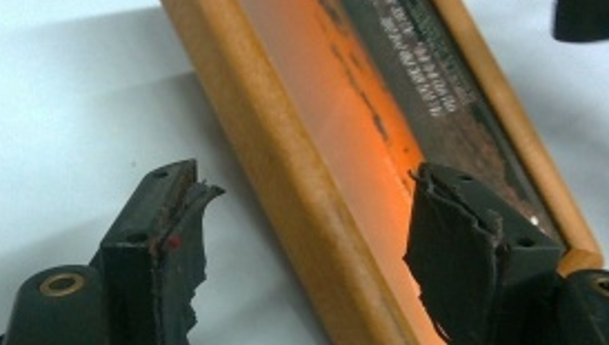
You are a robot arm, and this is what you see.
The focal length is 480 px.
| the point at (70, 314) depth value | 6.0 centimeters. |
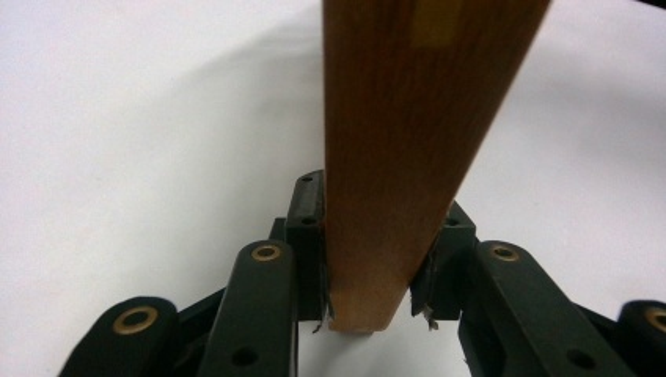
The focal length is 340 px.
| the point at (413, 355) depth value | 11.5 centimeters. |
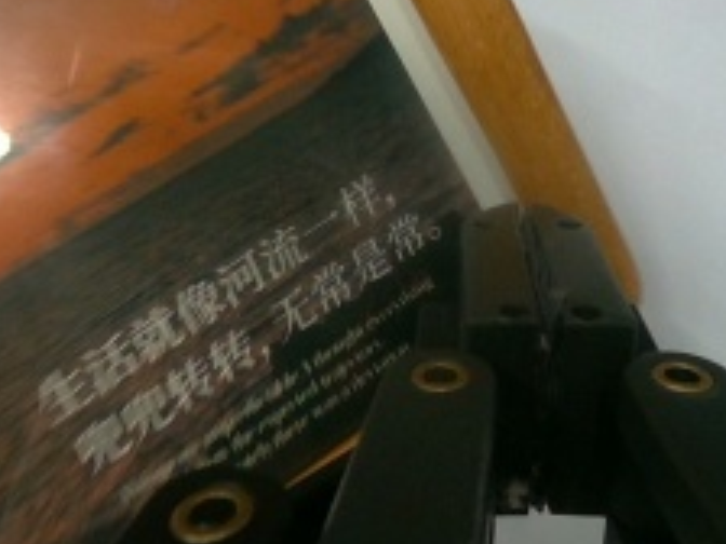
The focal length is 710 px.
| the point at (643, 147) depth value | 15.7 centimeters. |
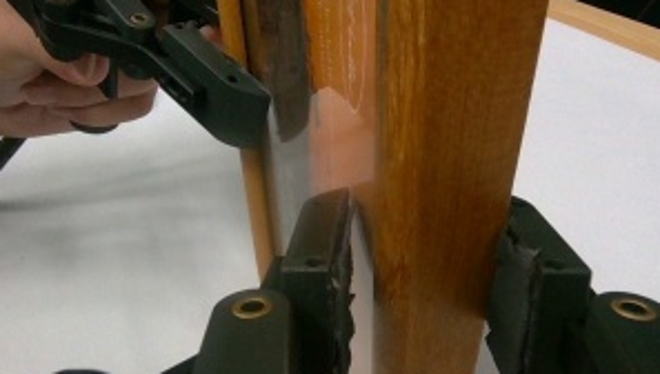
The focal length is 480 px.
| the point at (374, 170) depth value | 7.7 centimeters. |
